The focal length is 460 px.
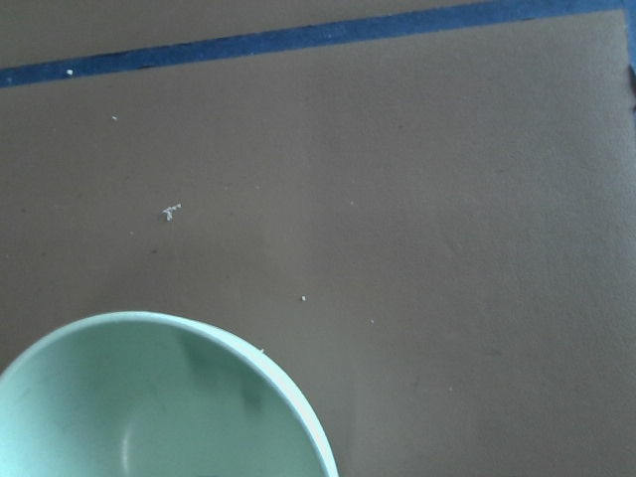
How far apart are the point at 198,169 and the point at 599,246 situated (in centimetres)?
17.1

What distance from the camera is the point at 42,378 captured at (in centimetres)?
16.4

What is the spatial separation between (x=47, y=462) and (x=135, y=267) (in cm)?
8.4

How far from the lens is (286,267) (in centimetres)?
20.1

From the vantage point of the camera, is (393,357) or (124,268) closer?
(393,357)

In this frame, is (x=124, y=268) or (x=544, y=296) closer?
(x=544, y=296)

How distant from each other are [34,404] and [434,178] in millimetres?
176

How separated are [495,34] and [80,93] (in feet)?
0.64

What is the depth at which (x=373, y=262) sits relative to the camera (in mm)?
194

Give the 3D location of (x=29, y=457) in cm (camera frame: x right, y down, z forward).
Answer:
(-10.9, 8.3, 17.1)

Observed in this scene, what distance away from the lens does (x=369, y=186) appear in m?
0.20

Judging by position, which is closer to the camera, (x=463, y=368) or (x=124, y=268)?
(x=463, y=368)

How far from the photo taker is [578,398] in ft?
0.58

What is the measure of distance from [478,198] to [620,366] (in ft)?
0.27

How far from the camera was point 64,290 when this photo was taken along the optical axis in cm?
22.0

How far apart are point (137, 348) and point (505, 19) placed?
19.8 cm

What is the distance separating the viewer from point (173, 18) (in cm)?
21.8

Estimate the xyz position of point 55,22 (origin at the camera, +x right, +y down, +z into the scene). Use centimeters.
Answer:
(-13.3, -10.8, 23.1)

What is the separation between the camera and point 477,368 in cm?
18.4

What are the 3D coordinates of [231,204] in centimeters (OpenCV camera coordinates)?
(-4.0, -1.5, 20.7)

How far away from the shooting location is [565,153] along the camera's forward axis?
18.3 cm
